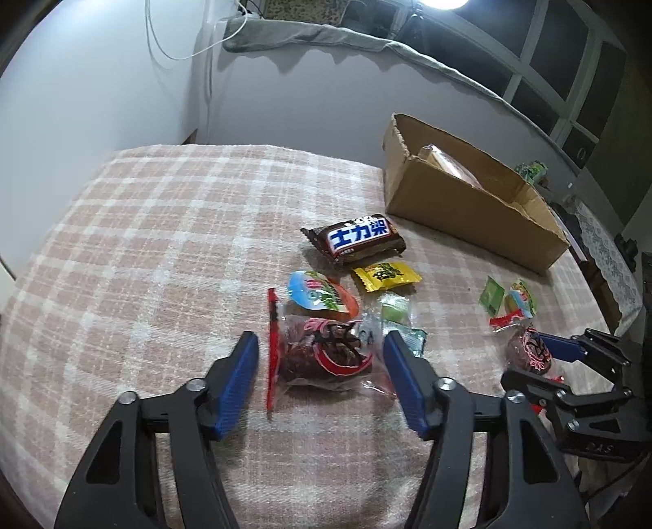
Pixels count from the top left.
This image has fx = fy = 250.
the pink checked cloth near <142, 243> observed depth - 15.2 cm
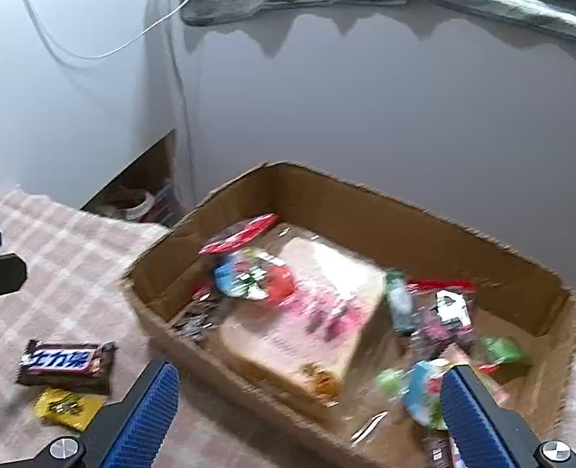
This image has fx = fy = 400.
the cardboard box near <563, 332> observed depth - 20.6 cm
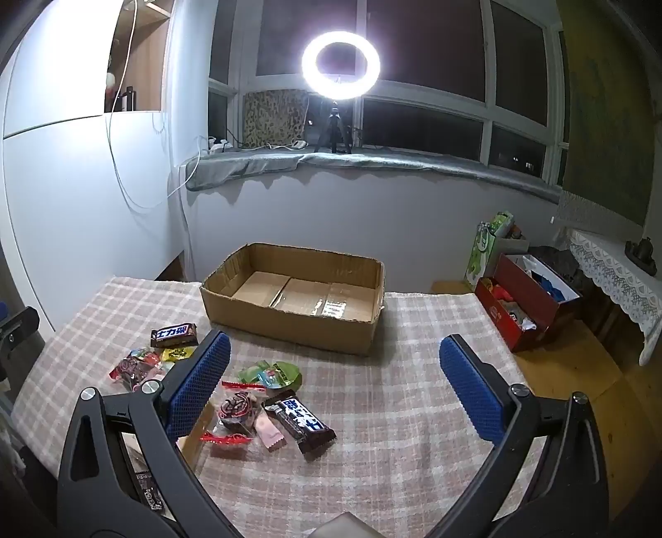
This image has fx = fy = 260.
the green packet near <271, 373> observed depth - 27.1 cm
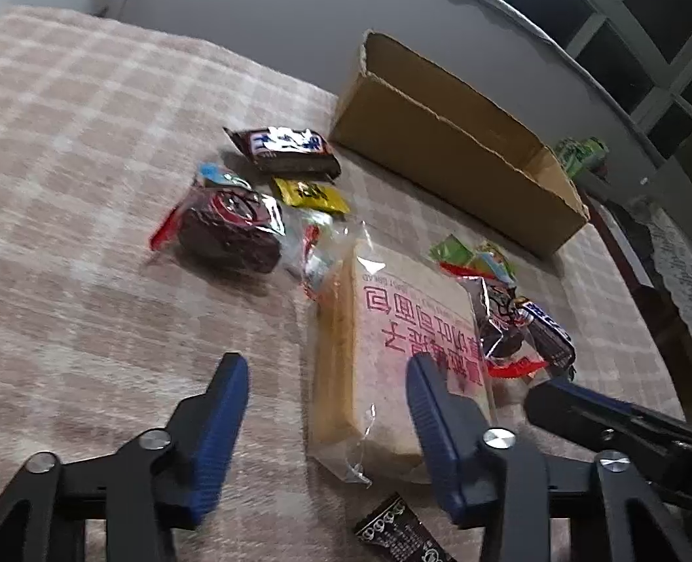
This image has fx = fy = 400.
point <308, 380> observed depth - 17.2 cm
